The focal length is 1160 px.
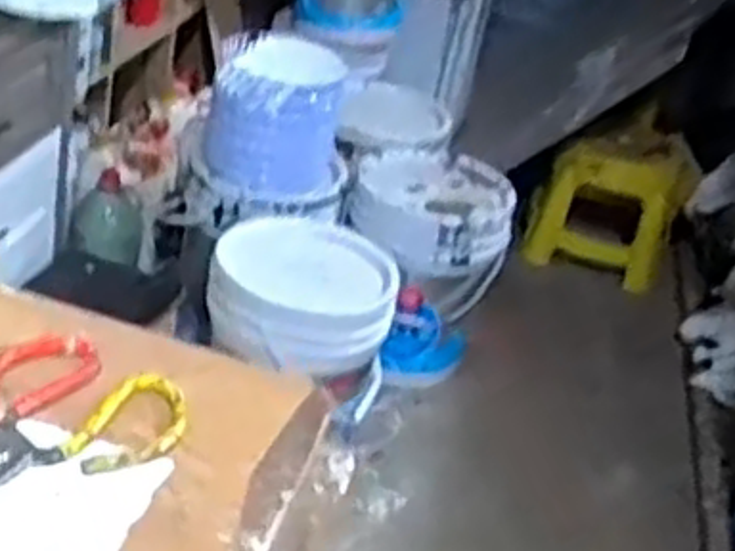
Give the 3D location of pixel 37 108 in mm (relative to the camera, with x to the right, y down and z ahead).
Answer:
(-519, -265, 1784)

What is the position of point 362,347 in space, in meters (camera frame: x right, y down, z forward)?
(-0.009, 0.111, 1.802)

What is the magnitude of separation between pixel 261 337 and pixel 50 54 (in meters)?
0.557

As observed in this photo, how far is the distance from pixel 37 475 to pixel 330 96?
153.8 cm

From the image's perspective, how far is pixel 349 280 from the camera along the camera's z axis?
72.43 inches

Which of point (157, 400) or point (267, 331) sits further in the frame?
point (267, 331)

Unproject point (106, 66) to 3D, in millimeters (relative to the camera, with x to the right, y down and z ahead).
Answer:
(-533, -429, 2333)

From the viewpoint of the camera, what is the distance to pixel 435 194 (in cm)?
217.0

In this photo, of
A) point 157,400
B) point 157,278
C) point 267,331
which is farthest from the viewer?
point 157,278

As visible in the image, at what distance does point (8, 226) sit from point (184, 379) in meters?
1.113

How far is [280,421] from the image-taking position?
2.420 feet

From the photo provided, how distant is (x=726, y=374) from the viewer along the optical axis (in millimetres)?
2362

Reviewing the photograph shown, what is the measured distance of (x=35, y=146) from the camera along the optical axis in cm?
180.0

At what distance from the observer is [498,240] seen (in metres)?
2.097

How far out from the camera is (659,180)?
2759mm

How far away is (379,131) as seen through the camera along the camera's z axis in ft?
7.488

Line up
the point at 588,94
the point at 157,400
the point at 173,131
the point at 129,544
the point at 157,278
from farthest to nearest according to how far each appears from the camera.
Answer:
1. the point at 588,94
2. the point at 173,131
3. the point at 157,278
4. the point at 157,400
5. the point at 129,544

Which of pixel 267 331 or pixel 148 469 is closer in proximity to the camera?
pixel 148 469

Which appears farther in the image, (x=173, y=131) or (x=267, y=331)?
(x=173, y=131)

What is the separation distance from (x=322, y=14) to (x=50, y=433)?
2.255m

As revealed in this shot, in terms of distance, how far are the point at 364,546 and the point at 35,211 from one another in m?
0.747

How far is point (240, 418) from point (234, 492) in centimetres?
7.0

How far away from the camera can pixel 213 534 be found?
63.7 cm
